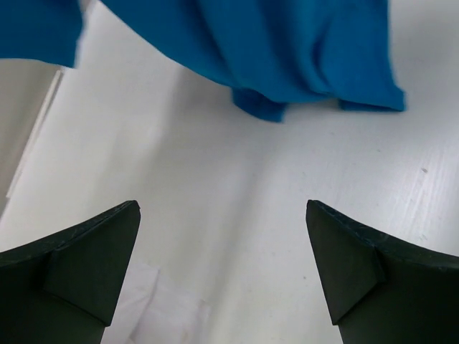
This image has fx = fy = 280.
teleop check: sideways distance from claw to the cloth near x=281, y=53 (millimetres)? Just the number. Count left as positive.
Answer:
-57
What's the z-distance of the cloth near x=281, y=53 from the camera (millimetres)? Just the number.
Answer:
284
